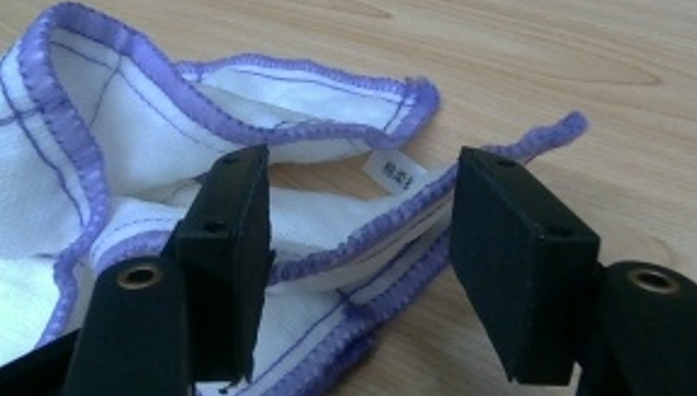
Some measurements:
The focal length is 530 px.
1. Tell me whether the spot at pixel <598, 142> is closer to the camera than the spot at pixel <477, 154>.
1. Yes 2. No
2. No
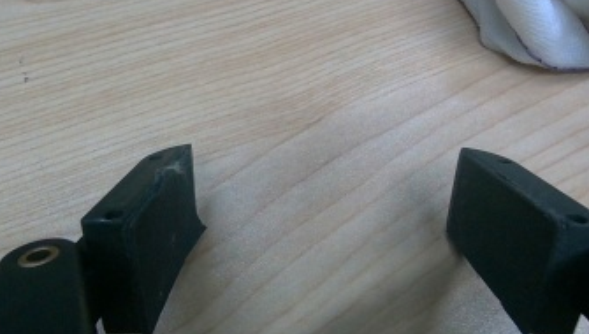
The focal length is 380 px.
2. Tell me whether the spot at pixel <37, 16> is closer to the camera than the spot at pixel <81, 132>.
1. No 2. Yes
1. No
